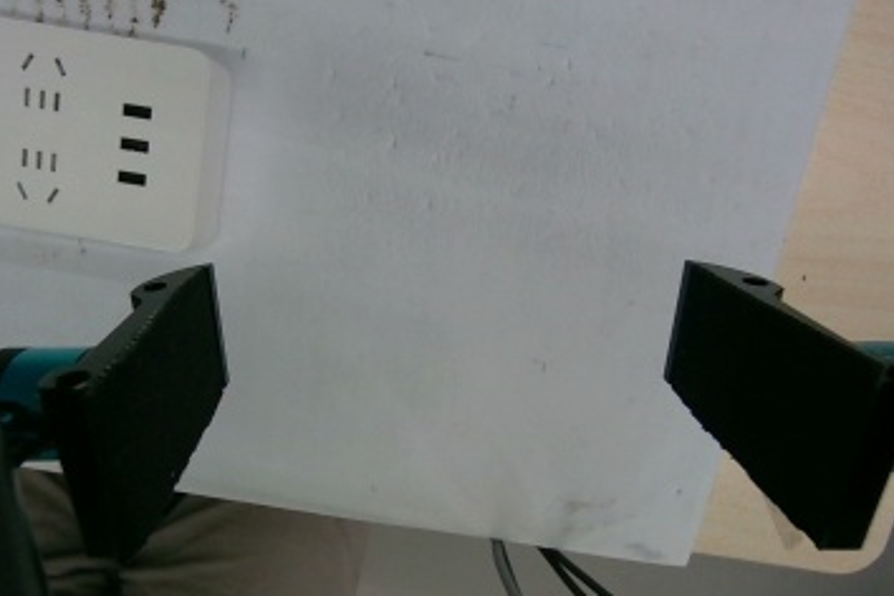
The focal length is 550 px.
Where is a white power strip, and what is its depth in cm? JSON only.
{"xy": [36, 127], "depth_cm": 23.1}
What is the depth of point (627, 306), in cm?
26.7
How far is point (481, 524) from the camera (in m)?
0.29
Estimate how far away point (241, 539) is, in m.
0.43
